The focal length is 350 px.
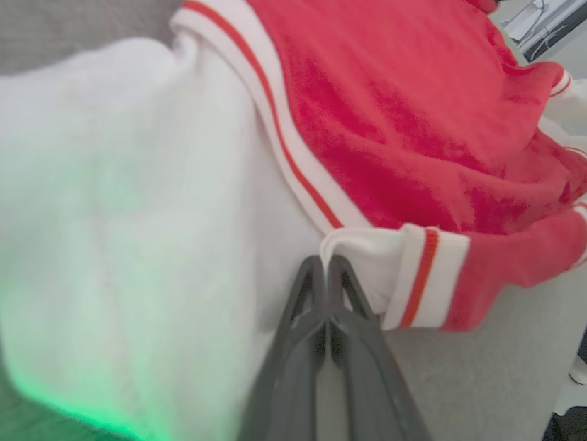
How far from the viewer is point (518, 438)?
0.15 m

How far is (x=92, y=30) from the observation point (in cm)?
10.3

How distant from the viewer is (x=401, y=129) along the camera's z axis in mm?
153

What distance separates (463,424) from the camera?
0.13 meters

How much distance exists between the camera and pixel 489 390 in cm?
14.8

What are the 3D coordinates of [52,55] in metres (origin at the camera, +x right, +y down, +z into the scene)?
(-0.063, -0.043, 0.095)

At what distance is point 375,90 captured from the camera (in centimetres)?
14.9

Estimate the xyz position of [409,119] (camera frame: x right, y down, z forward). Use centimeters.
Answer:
(5.3, -4.6, 15.5)

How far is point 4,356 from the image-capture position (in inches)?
3.01

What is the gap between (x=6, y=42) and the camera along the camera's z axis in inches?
3.57

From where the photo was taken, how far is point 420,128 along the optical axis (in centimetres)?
15.5

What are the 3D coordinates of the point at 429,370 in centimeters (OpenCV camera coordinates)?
(5.2, 5.8, 13.1)
